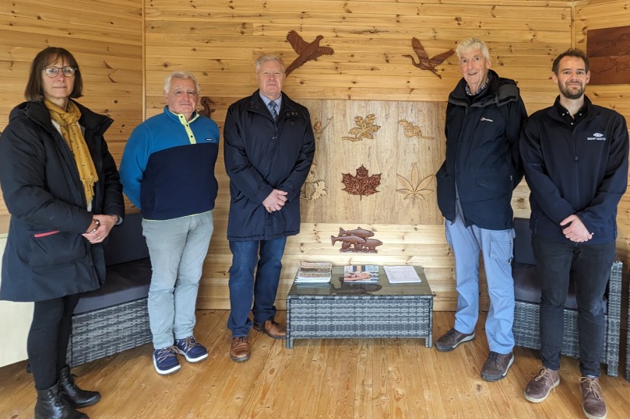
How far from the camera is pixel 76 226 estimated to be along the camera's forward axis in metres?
2.01

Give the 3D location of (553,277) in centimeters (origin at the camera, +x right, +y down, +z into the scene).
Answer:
(120, 35, 226)

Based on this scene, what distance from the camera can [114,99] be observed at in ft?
11.0

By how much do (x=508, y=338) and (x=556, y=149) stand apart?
110 centimetres

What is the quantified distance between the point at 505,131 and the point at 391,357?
58.9 inches

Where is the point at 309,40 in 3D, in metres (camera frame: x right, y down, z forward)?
(-0.04, -1.28, 3.42)

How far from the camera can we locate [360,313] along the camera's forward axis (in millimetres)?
2901

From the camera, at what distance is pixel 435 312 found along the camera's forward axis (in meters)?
3.52

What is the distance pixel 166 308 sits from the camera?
2.68 m

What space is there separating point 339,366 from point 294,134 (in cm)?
145

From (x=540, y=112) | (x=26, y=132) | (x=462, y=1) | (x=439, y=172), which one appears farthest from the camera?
(x=462, y=1)

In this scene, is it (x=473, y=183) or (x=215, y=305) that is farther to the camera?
(x=215, y=305)

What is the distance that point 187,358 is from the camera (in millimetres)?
2743

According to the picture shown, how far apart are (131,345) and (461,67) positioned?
257 centimetres

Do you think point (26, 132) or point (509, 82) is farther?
point (509, 82)

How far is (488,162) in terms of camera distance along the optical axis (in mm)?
2520

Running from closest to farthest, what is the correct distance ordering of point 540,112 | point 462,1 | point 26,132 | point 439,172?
point 26,132
point 540,112
point 439,172
point 462,1

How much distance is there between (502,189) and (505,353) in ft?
3.07

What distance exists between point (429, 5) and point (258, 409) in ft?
9.83

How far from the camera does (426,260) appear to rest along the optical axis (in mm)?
3527

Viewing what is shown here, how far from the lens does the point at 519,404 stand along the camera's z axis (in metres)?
2.27

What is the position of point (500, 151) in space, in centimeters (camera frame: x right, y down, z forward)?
(104, -32, 252)

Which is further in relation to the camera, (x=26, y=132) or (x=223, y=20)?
(x=223, y=20)
